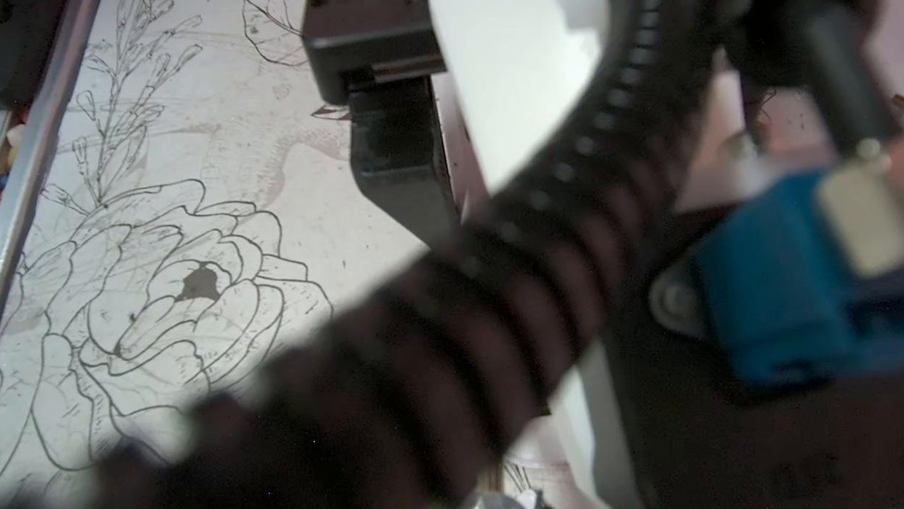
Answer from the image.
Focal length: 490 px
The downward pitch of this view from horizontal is 66 deg.
